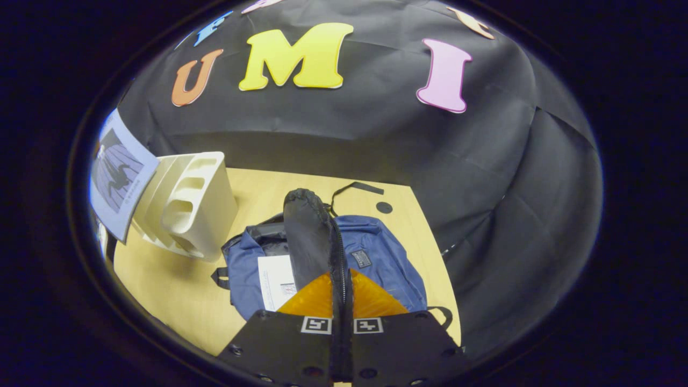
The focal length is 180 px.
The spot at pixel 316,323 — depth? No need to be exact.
Looks like 7 centimetres.
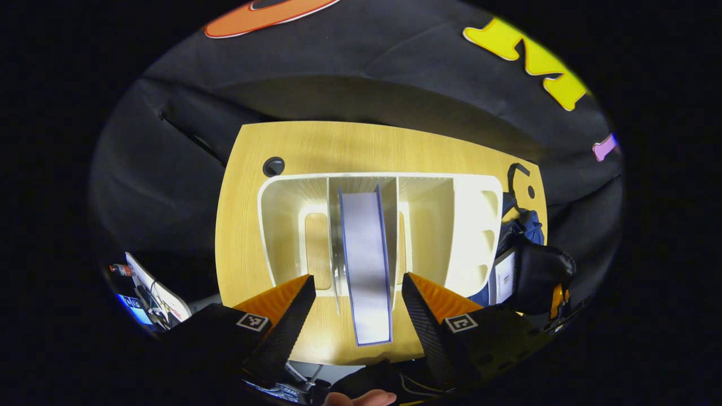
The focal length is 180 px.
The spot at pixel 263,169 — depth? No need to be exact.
Looks like 37 centimetres.
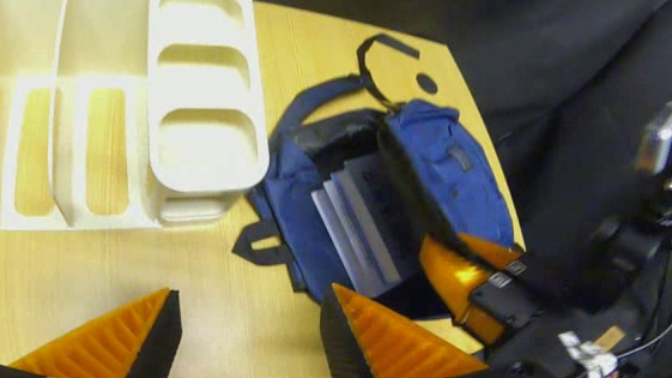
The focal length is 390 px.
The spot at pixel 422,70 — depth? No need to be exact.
Looks like 74 centimetres.
